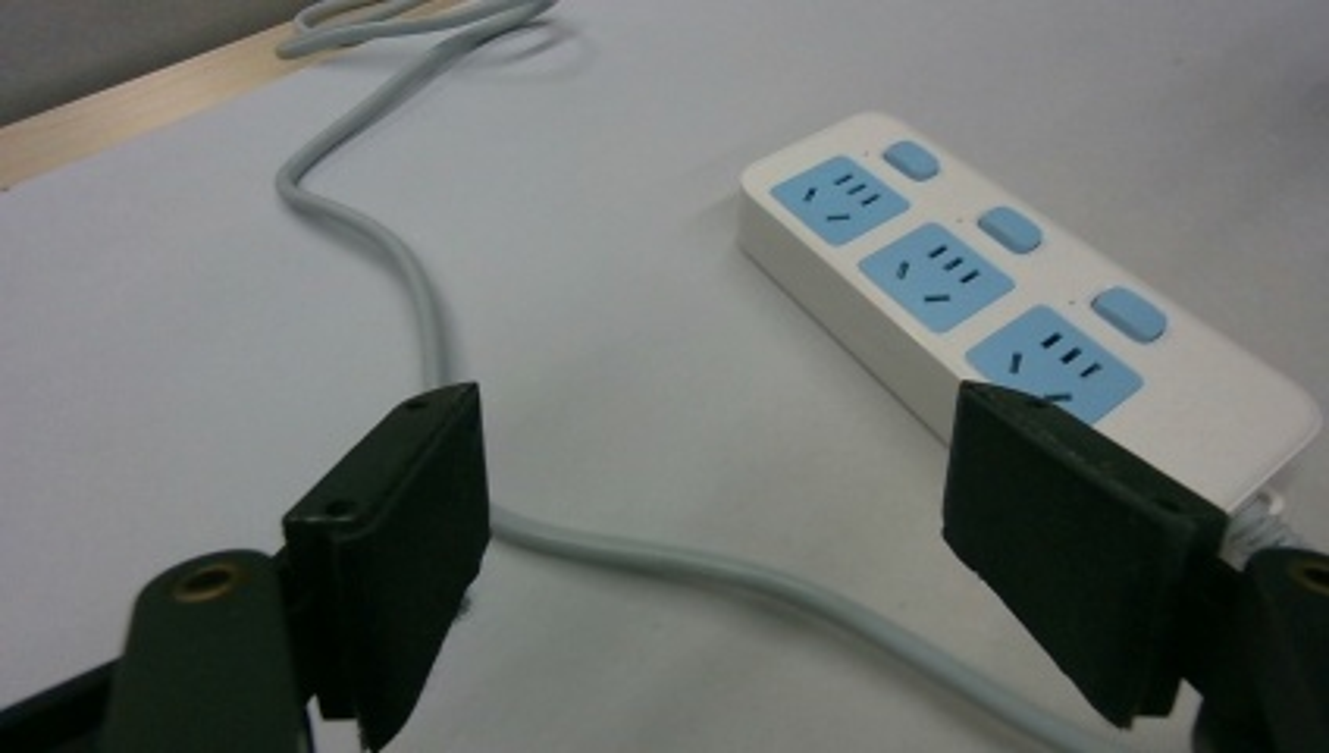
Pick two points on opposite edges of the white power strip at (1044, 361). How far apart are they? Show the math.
True span ≈ 16.7 cm
Endpoints: (753, 166), (1248, 498)
Span in the image = sqrt((1248 - 753)^2 + (498 - 166)^2) = 596 px
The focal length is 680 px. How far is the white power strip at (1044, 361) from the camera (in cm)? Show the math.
Distance from the camera = focal length * true span / span in the image = 680 * 16.7 / 596 = 19.1 cm
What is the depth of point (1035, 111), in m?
0.30
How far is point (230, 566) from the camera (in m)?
0.07
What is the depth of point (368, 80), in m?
0.33
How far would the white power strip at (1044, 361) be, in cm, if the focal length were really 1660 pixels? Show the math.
Distance from the camera = focal length * true span / span in the image = 1660 * 16.7 / 596 = 46.5 cm
